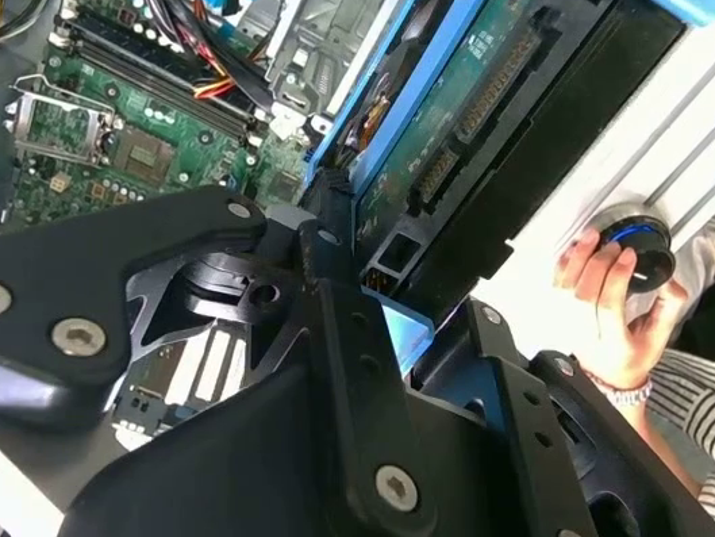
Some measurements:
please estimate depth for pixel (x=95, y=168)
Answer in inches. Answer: Roughly 16.8 in from the viewpoint.
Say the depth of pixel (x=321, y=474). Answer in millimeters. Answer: Looks like 67 mm.
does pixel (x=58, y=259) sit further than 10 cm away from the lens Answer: no
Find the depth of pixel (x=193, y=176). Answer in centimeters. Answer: About 43.1 cm from the camera.
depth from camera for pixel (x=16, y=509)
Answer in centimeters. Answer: I'd say 6.1 cm.
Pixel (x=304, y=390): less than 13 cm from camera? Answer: yes
